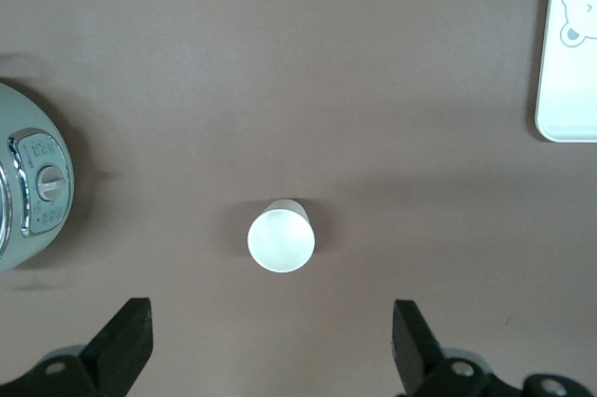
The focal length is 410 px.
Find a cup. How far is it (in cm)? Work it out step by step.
Location: (281, 239)
Opposite edges: (258, 263), (306, 214)
Apparent size = √((306 - 258)² + (263 - 214)²) = 69 px
Real size ≈ 8.0 cm
Depth = focal length × real size / apparent size = 410 × 8.0 / 69 = 47.5 cm
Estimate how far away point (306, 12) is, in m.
0.50
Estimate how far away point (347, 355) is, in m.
0.59
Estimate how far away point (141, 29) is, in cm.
50.8
